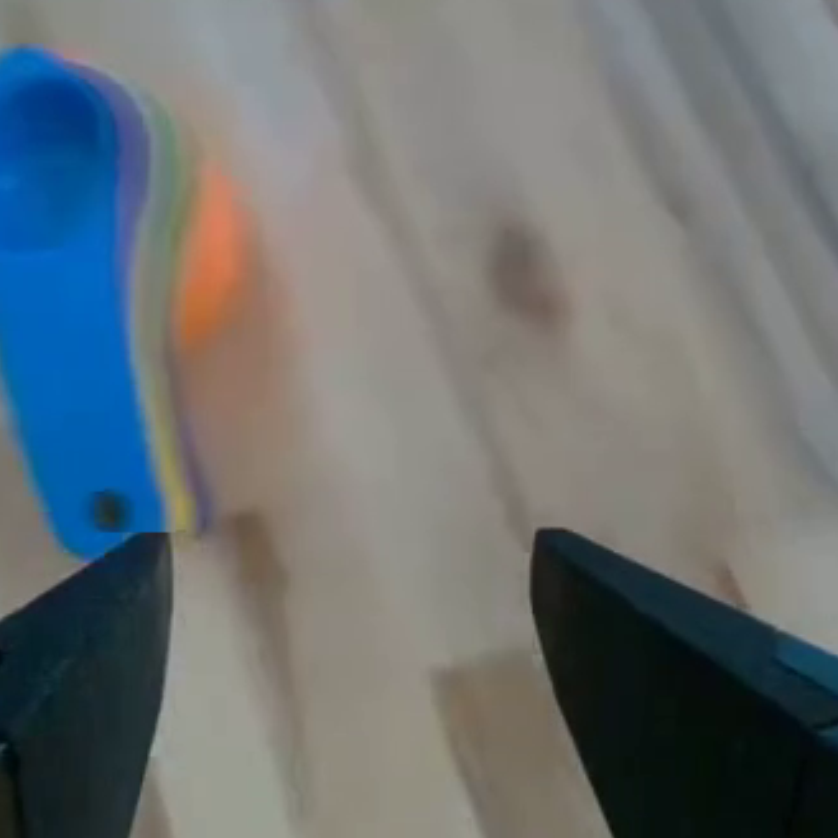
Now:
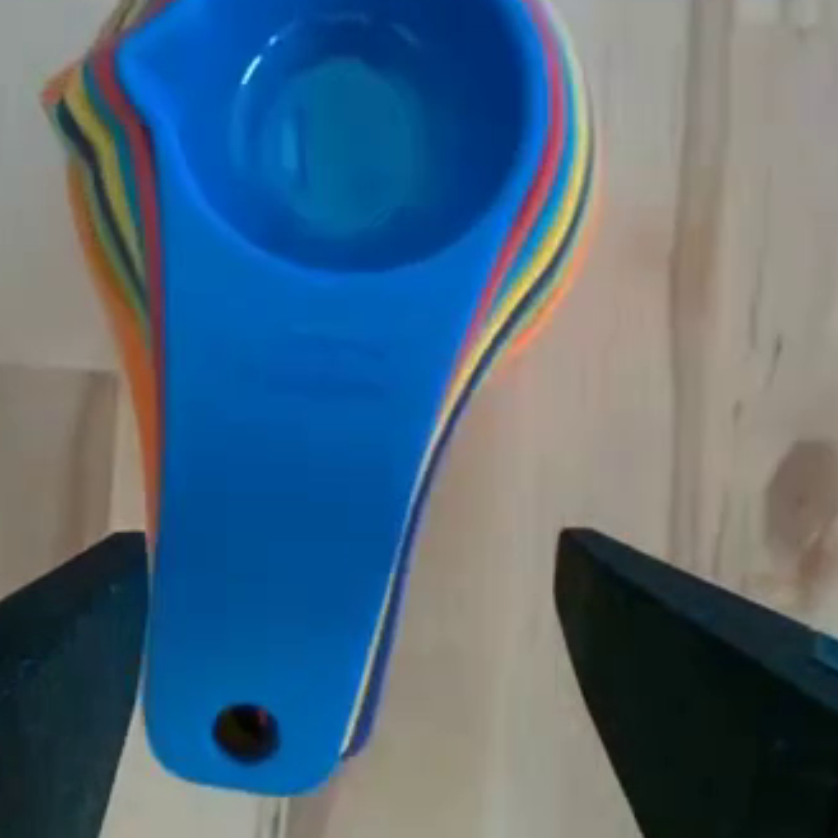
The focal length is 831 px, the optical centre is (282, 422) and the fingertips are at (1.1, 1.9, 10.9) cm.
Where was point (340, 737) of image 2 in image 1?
[161, 491]
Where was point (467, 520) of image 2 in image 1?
[290, 362]
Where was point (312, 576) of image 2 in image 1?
[97, 401]
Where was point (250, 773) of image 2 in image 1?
[121, 535]
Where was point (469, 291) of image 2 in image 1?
[113, 221]
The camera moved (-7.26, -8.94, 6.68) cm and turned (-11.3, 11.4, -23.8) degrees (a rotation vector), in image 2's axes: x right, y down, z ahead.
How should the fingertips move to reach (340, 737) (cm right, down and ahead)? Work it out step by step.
Same point in image 1: (161, 491)
Lens distortion: small
Without the rotation = (161, 491) rotated by (11.3, -11.4, 23.8) degrees = (3, 236)
Shift in y = 236 - 737 = -501 px
Pixels from centre = 236 - 422 = -186 px
Depth = (focal length * move down - pixels from centre * move ahead) / shift = (831 * (-8.94) - (-186) * 6.68) / (-501) = (-7429.14 - (-1242.48)) / (-501) = -6186.66 / (-501) = 12.3 cm
Right of the camera = (x - centre x) * depth / focal length = (340 - 282) * 12.3 / 831 = 0.9 cm
Down from the camera = (y - centre y) * depth / focal length = (737 - 422) * 12.3 / 831 = 4.7 cm
Offset = (right, down, depth) - fingertips = (0.9, 4.7, 12.3) - (1.1, 1.9, 10.9) = (-0.2, 2.8, 1.4) cm
Between the fingers? no
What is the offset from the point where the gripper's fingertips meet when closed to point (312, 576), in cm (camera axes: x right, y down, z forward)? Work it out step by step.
Same point in image 1: (97, 401)
Lens distortion: small
Without the rotation = (97, 401) rotated by (11.3, -11.4, 23.8) degrees = (-29, 113)
Shift in y = 113 - 576 = -463 px
Pixels from centre = 113 - 422 = -309 px
Depth = (focal length * move down - pixels from centre * move ahead) / shift = (831 * (-8.94) - (-309) * 6.68) / (-463) = (-7429.14 - (-2064.12)) / (-463) = -5365.02 / (-463) = 11.6 cm
Right of the camera = (x - centre x) * depth / focal length = (312 - 282) * 11.6 / 831 = 0.4 cm
Down from the camera = (y - centre y) * depth / focal length = (576 - 422) * 11.6 / 831 = 2.1 cm
Offset = (right, down, depth) - fingertips = (0.4, 2.1, 11.6) - (1.1, 1.9, 10.9) = (-0.7, 0.2, 0.7) cm
Between the fingers? maybe
